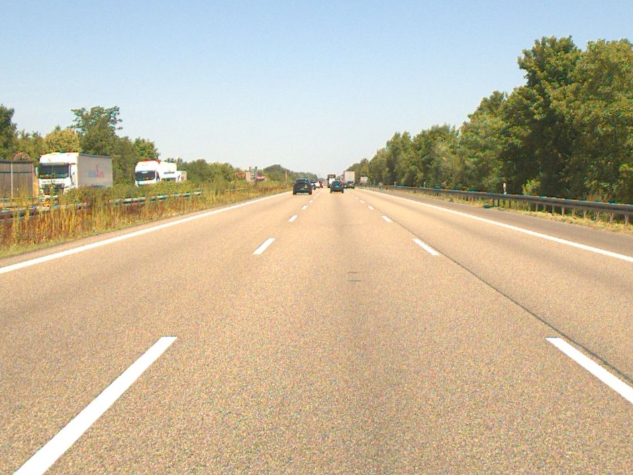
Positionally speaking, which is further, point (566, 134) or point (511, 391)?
point (566, 134)

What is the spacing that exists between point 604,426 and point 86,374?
4097 mm

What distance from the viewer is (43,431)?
6710 millimetres

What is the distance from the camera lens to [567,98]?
192ft

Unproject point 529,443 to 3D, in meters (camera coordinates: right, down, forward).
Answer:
(1.24, 1.14, 6.36)

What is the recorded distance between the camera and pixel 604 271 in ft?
60.5

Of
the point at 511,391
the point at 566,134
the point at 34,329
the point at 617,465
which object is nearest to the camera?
the point at 617,465

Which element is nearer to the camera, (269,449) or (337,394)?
(269,449)

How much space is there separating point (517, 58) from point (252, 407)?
5533 centimetres

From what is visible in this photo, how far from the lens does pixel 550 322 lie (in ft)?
38.6

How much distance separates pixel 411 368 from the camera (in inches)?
351

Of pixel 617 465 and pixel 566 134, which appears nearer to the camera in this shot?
pixel 617 465

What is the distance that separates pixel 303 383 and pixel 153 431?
1735mm

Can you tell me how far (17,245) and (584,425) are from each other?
60.7 ft

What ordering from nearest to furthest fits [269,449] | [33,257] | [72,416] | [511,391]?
[269,449] → [72,416] → [511,391] → [33,257]

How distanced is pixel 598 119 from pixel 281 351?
42936mm

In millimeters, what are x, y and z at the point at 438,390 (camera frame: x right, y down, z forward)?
(897, 1064, 7995)

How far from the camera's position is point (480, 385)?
823 centimetres

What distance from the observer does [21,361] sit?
9331mm

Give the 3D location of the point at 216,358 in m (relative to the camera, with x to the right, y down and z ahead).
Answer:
(-0.86, 0.99, 9.43)

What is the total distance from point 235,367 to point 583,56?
45.6 metres

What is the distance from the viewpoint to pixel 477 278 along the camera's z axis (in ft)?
55.8

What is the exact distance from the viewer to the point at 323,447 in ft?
20.8
